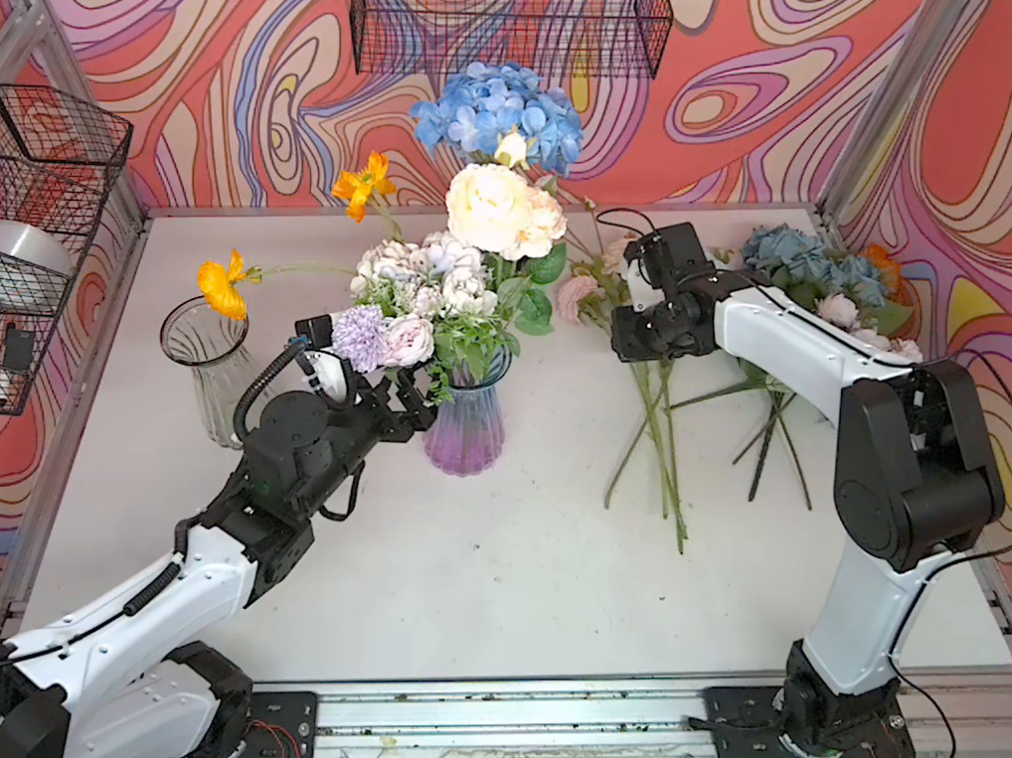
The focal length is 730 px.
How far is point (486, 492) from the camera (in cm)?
92.1
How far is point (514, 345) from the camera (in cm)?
78.2
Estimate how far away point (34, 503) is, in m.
0.95
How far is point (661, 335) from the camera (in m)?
0.82
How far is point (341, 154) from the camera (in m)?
1.20
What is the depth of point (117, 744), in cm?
52.5
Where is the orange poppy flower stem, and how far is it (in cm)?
(363, 188), 69.6 cm
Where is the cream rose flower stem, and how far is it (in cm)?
(501, 216), 63.8 cm
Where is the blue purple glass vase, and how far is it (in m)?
(464, 435), 0.882 m
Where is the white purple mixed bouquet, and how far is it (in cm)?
(425, 303), 70.3 cm
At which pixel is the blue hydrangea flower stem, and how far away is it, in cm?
(481, 104), 68.8 cm
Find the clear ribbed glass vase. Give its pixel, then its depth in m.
(213, 341), 0.846 m
